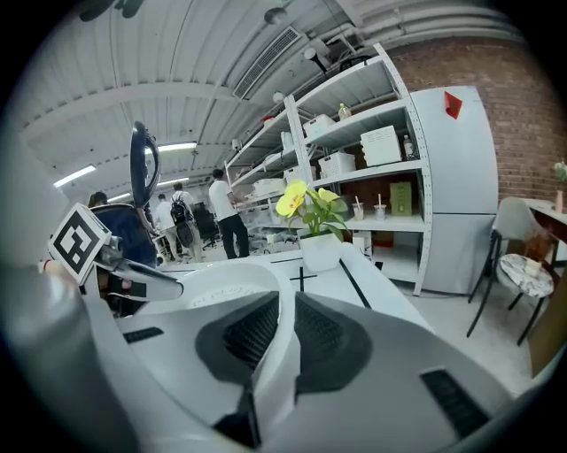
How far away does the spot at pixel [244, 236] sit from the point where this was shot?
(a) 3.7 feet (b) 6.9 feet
b

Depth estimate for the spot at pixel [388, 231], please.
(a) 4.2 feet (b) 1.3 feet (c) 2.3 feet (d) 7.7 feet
a

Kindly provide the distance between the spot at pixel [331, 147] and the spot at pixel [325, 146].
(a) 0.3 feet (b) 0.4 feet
b

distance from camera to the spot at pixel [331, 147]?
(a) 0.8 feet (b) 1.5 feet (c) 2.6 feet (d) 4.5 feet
d

